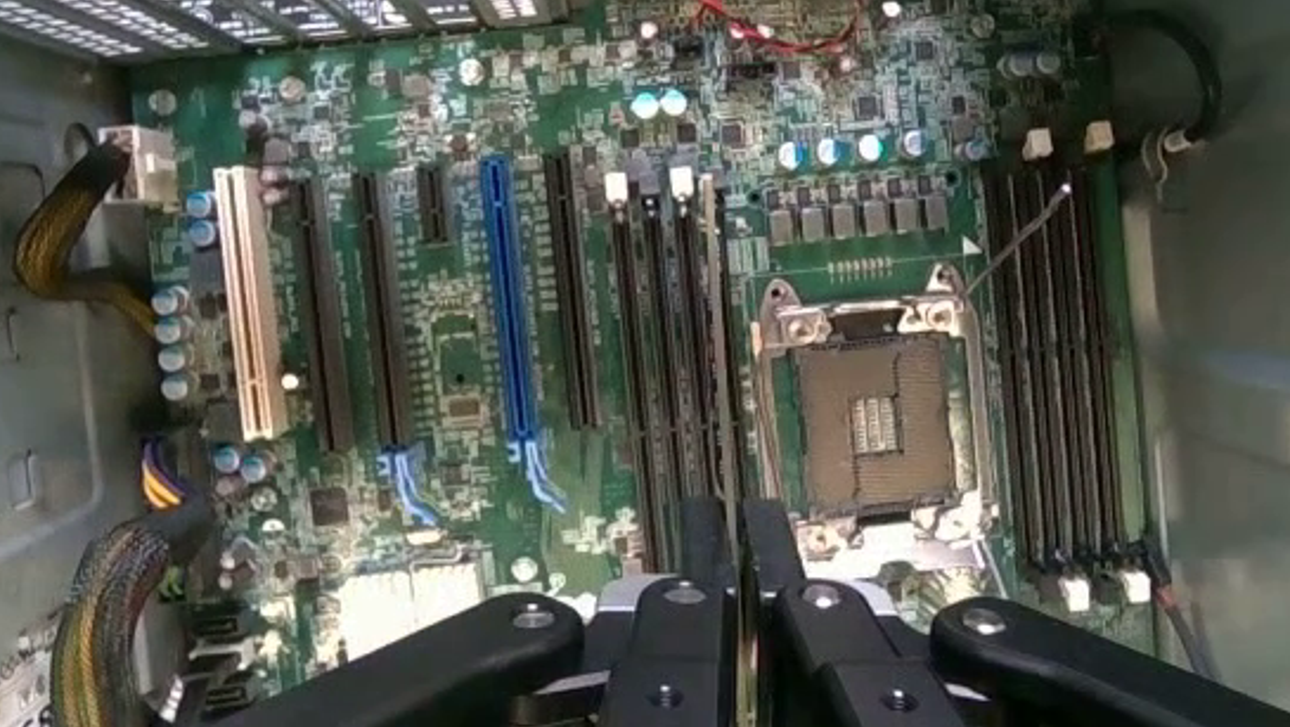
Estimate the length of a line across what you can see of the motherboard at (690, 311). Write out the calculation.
Real span ≈ 32.2 cm
Opposite edges: (159, 356), (1123, 276)
Span in pixels = sqrt((1123 - 159)^2 + (356 - 276)^2) = 967 px
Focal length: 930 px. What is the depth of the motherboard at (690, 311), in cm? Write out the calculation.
Depth = focal length * real span / span in pixels = 930 * 32.2 / 967 = 31.0 cm
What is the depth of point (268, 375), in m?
0.30
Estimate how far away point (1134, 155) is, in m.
0.31
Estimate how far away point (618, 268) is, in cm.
30.8
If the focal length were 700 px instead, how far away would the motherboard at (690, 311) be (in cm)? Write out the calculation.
Depth = focal length * real span / span in pixels = 700 * 32.2 / 967 = 23.3 cm
